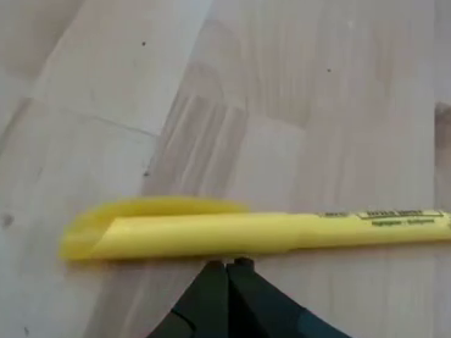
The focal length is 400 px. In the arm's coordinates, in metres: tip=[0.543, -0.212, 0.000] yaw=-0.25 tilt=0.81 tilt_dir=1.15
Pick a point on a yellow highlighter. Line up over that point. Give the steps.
Yellow highlighter: pixel (278, 231)
Going straight down, the gripper lands at: (219, 274)
Error right in the image ≈ 0.015 m
Error up in the image ≈ 0.010 m
Image right, in the arm's axes = (cos(yaw), sin(yaw)) = (cos(-0.25), sin(-0.25)) = (0.969, -0.247)
Image up, in the arm's axes = (-sin(yaw), cos(yaw)) = (0.247, 0.969)
Move = error right × image right + error up × image up = 0.015 × (0.969, -0.247) + 0.010 × (0.247, 0.969) = (0.017, 0.006) m
Target = tip + move = (0.543, -0.212) + (0.017, 0.006) = (0.560, -0.206) m
Length of the move = √(0.017² + 0.006²) = 0.018 m
Already lined up (within 0.02 m)? 0.018 < 0.02, so yes
